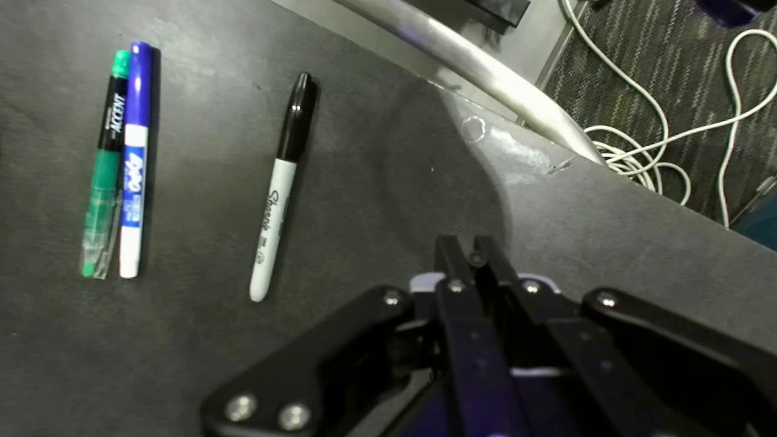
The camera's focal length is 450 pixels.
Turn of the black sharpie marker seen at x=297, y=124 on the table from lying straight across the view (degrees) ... 75
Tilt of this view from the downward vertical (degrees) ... 8
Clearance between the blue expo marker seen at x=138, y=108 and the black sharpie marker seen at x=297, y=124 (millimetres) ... 68
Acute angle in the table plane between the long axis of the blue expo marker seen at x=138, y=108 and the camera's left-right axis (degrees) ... 83
